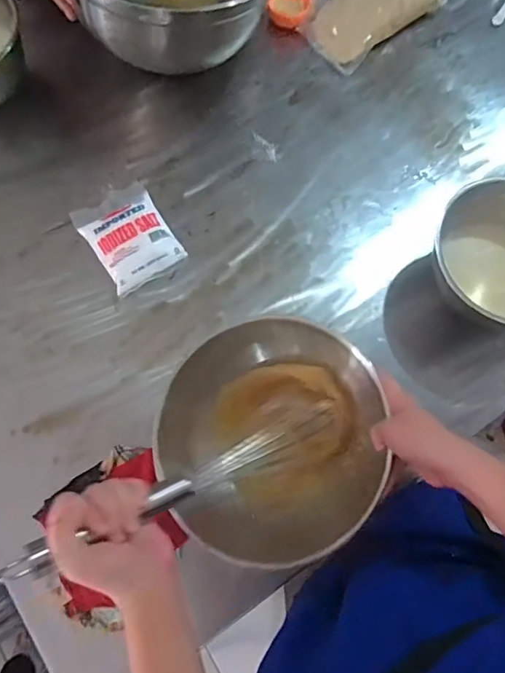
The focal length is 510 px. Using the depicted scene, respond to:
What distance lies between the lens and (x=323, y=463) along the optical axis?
56.3 cm

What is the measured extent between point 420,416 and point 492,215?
320mm

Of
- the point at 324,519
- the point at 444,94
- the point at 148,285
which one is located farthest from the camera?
the point at 444,94

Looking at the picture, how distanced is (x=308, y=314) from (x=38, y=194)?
39.7 cm

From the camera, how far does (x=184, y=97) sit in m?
0.767

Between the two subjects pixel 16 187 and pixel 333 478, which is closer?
pixel 333 478

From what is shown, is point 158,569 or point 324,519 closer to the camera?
point 158,569

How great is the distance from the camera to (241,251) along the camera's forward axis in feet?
2.191

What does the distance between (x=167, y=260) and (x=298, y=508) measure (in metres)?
0.343

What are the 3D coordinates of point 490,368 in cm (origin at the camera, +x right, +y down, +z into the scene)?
(30.4, 4.0, 63.1)

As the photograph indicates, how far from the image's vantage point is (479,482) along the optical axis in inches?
16.11

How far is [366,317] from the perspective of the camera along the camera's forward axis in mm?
650

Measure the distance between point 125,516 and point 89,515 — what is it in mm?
27

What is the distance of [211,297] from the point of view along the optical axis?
0.650 meters

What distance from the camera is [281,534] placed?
555 millimetres

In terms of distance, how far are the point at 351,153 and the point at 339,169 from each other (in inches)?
1.41

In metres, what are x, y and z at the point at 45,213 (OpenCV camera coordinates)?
(-0.277, -0.166, 0.688)

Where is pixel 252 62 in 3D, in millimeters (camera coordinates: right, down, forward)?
(1, -413, 743)

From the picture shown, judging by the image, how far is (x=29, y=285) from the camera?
66.8 cm

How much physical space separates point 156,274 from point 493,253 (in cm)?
44.0

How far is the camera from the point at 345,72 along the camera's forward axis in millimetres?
744

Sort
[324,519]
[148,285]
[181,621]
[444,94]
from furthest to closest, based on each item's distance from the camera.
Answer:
[444,94] → [148,285] → [324,519] → [181,621]

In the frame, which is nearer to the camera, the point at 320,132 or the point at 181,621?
the point at 181,621
